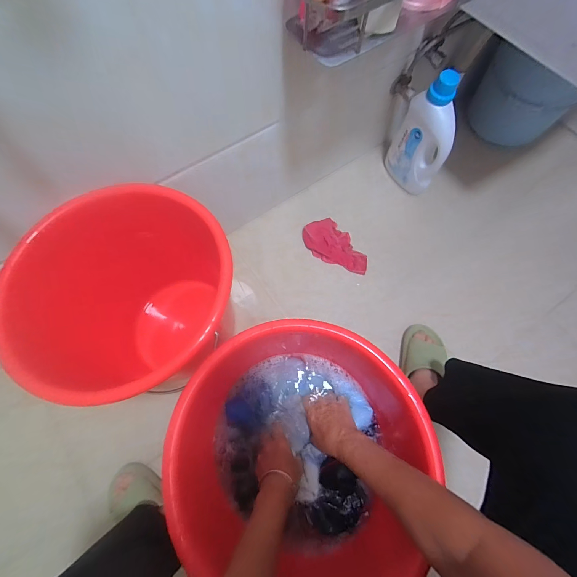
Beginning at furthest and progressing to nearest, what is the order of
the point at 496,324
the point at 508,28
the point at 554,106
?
the point at 554,106
the point at 496,324
the point at 508,28

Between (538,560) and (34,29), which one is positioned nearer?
(538,560)

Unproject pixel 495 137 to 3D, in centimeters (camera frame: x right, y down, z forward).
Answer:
(71.0, -51.8, 100.2)

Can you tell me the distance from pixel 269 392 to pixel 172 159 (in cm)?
46.9

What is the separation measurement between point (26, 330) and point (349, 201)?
814 millimetres

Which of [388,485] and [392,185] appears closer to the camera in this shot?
[388,485]

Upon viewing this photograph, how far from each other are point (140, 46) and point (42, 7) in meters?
0.109

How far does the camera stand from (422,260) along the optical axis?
2.731 feet

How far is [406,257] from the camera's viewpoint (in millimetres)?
835

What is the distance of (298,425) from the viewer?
0.532 meters

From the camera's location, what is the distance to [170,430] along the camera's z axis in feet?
1.246

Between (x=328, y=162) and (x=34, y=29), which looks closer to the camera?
(x=34, y=29)

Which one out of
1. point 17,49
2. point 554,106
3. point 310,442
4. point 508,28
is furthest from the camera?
point 554,106

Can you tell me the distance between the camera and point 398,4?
1.431 ft

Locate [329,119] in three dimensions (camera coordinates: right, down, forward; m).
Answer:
(0.103, -0.425, 0.735)

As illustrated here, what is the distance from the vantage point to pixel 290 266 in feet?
2.763

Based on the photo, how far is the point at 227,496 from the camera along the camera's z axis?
0.470 meters

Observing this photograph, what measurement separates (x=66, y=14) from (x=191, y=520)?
0.634m

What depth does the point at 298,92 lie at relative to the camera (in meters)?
0.613

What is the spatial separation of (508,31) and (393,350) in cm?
72.0

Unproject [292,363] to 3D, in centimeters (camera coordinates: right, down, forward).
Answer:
(0.7, 14.0, 54.5)

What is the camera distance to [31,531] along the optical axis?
0.625 m

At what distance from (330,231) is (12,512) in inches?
39.40
